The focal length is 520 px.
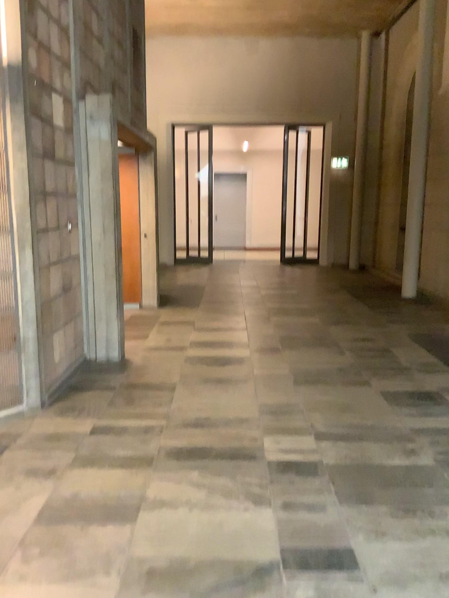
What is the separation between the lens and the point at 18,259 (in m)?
3.26

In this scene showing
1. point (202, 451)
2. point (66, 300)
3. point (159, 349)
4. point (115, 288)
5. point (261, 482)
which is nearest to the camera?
point (261, 482)

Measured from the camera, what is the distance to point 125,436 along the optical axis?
3111mm

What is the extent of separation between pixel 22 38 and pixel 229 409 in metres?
2.70

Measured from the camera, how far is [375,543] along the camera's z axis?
2.15m

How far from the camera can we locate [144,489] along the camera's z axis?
2.53 meters

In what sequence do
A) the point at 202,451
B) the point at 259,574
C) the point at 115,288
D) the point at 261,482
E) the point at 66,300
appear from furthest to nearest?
the point at 115,288, the point at 66,300, the point at 202,451, the point at 261,482, the point at 259,574

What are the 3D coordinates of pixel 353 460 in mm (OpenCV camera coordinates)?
(702, 879, 2823)

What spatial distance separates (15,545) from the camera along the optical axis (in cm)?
211

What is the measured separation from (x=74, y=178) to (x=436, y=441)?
10.7 ft

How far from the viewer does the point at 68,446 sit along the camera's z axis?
9.80 feet

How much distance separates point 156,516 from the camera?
2316mm

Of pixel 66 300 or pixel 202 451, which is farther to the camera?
pixel 66 300

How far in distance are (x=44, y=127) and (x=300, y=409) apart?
8.54ft

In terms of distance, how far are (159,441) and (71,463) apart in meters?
0.51

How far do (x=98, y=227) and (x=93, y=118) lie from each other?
3.03ft

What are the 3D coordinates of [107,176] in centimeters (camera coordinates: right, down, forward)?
(-101, -106, 446)

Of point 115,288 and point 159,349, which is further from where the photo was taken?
point 159,349

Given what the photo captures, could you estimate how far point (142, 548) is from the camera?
210 centimetres

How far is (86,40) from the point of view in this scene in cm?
442

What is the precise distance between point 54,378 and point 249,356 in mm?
1739

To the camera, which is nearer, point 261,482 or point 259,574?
point 259,574

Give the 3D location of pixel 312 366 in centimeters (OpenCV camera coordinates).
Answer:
(76, 58, 446)
